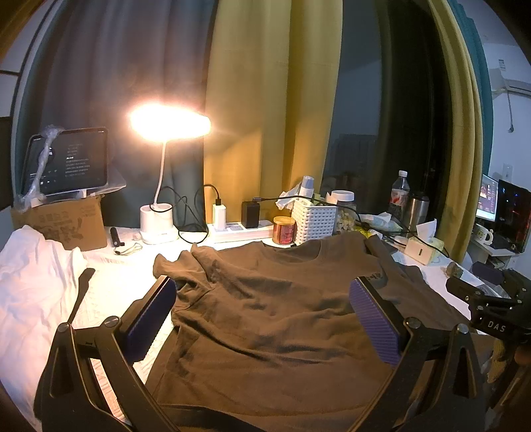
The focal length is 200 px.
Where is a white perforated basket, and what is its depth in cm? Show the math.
Position in the image: (314, 221)
Edges: (295, 220), (333, 228)
Size in the image = sqrt((333 - 295)**2 + (228 - 220)**2) = 39 px
Actual size ~ 10.2 cm
Distance = focal length * actual size / size in the image = 200 * 10.2 / 39 = 52.3 cm
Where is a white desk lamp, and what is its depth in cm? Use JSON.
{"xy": [159, 123], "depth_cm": 31.1}
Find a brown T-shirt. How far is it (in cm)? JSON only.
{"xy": [273, 348], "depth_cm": 22.3}
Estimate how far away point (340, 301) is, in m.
0.30
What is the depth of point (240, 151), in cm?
48.3
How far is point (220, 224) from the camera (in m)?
0.52
